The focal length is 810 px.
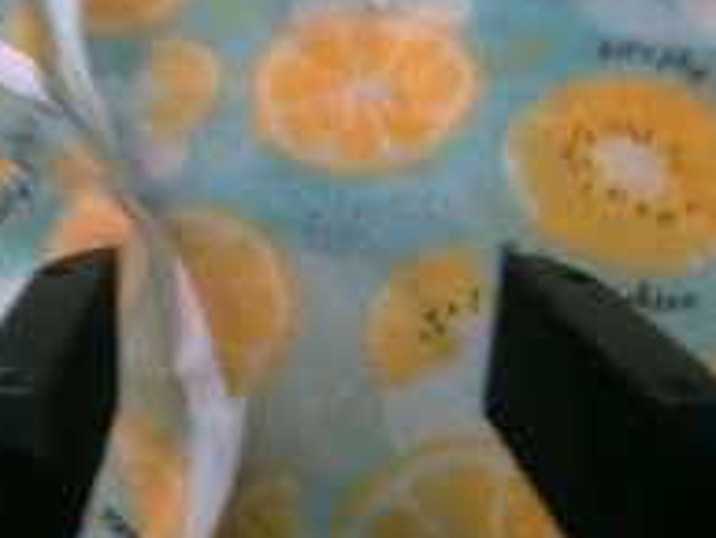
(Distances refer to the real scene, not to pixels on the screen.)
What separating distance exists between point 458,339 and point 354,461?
0.084 feet

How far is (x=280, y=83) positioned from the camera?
16.4 cm

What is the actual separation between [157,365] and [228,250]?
2.7 cm

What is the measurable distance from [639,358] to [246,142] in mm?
99

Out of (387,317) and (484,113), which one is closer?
(387,317)

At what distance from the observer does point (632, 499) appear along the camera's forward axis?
7.5cm

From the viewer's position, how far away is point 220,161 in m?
0.16

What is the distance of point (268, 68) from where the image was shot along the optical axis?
0.545 feet

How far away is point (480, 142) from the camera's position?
0.15 meters

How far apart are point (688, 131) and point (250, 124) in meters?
0.08

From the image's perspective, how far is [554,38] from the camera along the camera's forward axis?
0.17m

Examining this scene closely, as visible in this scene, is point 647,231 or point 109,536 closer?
point 109,536

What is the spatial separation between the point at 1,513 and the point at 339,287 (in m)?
0.08

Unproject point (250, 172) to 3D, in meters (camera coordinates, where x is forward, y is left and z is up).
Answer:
(0.154, 0.021, 0.019)

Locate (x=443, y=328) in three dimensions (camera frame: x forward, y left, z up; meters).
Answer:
(0.129, -0.013, -0.009)

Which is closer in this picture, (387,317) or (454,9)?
(387,317)

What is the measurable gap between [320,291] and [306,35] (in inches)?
2.49

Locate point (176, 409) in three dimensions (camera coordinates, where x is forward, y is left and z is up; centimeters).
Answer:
(12.1, 2.8, -2.2)

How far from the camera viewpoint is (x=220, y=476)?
4.26 inches

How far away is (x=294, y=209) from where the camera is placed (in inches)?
5.78

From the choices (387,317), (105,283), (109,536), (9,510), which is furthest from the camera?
(387,317)

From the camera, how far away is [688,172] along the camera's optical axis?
147 millimetres

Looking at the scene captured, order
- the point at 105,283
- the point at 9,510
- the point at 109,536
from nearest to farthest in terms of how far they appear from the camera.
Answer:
1. the point at 9,510
2. the point at 105,283
3. the point at 109,536
